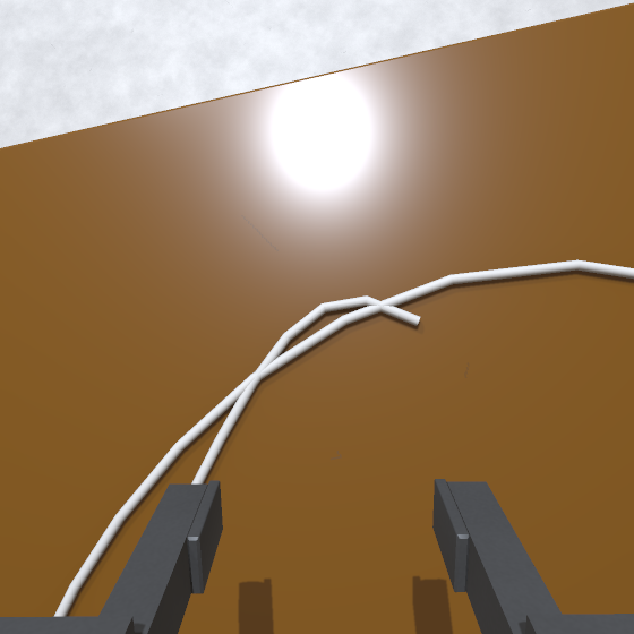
Prompt: Straight-line distance, gripper fingertips to the spot at <587, 198> in mm? No need to be exact.
Response: 146

Prompt: Is the robot's tool lined up with the spot at <246, 623>, allowing 45 mm of error?
Response: No

Prompt: State the distance between the gripper fingertips and the spot at <558, 377>. In mm, please. No need to be exact.
Response: 106

Prompt: What's the remaining forward stroke to the spot at <246, 623> in mm? No need to be exact.
Response: 45

